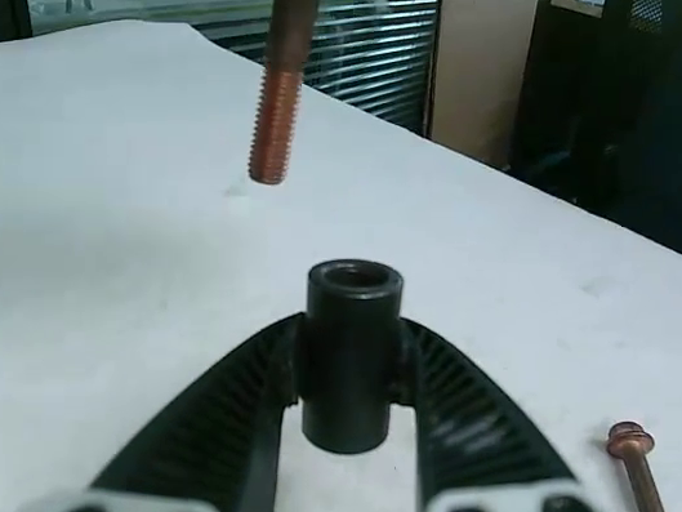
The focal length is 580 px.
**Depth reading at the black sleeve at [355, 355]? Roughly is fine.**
12 centimetres

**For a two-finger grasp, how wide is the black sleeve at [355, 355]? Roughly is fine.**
2 centimetres

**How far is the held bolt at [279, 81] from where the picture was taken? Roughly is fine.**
12 centimetres

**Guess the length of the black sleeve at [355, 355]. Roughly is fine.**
4 centimetres

